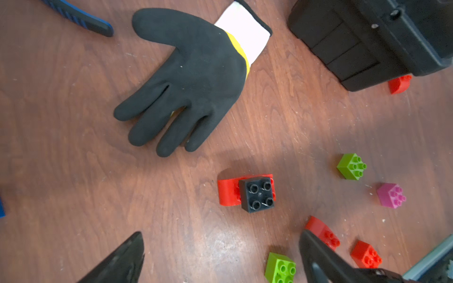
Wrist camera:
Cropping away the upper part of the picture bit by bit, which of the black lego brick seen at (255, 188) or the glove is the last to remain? the black lego brick
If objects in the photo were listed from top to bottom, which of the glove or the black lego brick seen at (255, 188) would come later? the black lego brick
